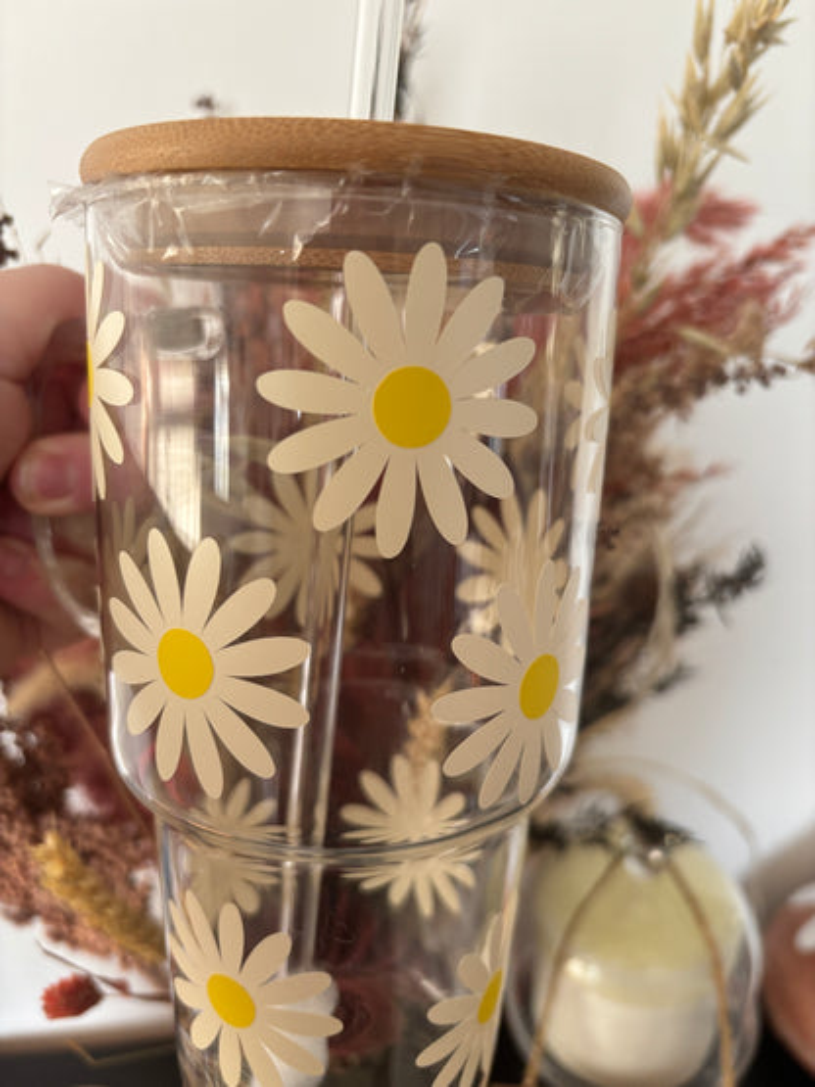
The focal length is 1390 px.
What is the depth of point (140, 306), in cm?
27.4
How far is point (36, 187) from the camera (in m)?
0.342
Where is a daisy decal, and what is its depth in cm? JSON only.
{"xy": [402, 400], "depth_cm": 25.1}
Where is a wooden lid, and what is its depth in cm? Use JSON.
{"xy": [355, 153], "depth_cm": 24.5}
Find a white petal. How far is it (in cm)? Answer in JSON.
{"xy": [426, 304], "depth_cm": 24.9}
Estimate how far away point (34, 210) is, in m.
0.343
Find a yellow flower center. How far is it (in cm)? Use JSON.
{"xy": [412, 406], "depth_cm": 25.2}
